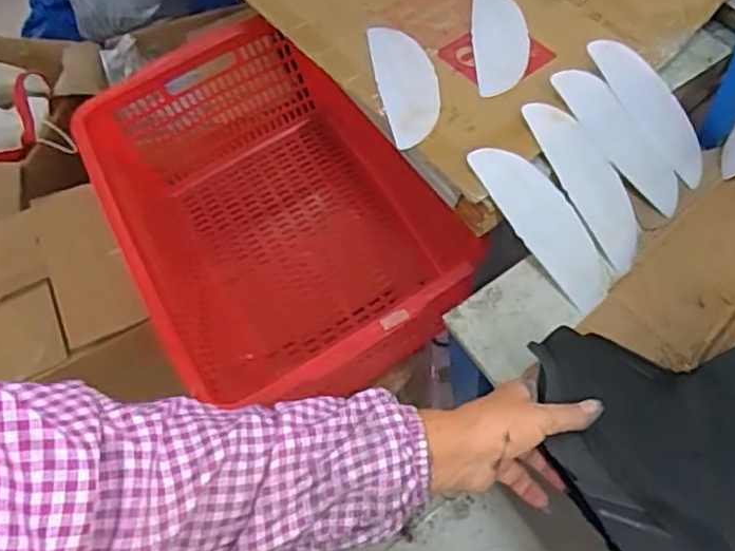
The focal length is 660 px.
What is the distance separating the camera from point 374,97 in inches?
29.51

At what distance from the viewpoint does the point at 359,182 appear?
1216 millimetres

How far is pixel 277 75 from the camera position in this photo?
1166mm

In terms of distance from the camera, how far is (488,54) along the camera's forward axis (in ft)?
2.385

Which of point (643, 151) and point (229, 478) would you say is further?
point (643, 151)

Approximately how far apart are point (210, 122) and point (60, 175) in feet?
0.941

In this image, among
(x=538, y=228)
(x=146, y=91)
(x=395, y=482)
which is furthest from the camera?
(x=146, y=91)

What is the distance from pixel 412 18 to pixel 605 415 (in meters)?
0.522

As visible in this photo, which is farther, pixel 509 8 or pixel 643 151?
pixel 509 8

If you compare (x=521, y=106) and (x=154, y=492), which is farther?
(x=521, y=106)

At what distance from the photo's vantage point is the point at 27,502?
308 millimetres

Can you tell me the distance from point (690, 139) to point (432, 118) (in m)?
0.292

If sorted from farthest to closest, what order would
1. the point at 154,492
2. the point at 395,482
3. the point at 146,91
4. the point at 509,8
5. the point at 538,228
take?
1. the point at 146,91
2. the point at 509,8
3. the point at 538,228
4. the point at 395,482
5. the point at 154,492

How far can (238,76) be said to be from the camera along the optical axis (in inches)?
44.75

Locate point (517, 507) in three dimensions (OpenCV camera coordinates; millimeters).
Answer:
(277, 412, 1204)

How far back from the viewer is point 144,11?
1.469 m

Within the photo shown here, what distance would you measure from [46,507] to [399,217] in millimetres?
898

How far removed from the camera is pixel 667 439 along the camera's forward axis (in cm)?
49.1

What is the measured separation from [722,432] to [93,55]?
1.376 metres

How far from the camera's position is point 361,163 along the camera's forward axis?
1218mm

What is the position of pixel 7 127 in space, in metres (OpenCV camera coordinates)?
(-0.678, -0.291, 1.360)

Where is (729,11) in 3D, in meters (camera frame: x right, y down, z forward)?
(0.425, -0.311, 0.709)

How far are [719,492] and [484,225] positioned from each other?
12.68 inches
